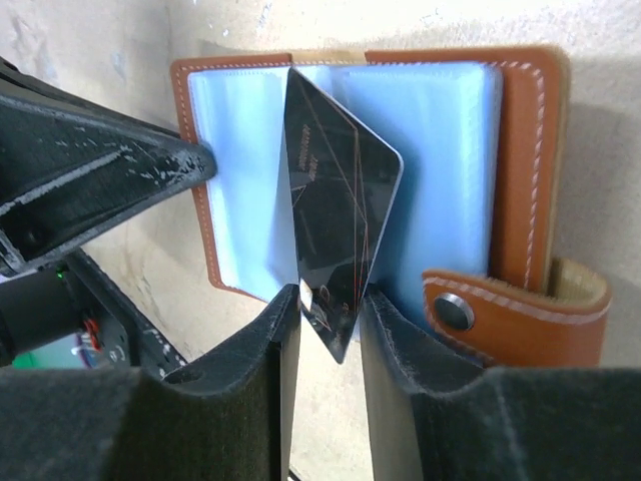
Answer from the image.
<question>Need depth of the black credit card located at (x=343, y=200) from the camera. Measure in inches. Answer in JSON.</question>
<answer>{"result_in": 4.7}</answer>
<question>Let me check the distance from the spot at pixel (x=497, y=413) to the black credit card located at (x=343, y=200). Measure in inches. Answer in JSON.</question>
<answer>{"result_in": 3.5}</answer>
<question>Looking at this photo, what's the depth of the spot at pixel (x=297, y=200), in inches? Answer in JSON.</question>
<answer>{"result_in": 5.3}</answer>
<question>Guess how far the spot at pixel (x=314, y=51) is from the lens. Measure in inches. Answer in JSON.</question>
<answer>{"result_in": 5.6}</answer>
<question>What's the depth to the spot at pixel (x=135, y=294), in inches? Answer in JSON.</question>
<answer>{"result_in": 12.9}</answer>
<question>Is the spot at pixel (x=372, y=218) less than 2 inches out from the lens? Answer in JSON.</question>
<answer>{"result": false}</answer>
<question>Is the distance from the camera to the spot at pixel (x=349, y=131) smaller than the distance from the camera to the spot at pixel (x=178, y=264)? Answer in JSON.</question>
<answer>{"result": true}</answer>
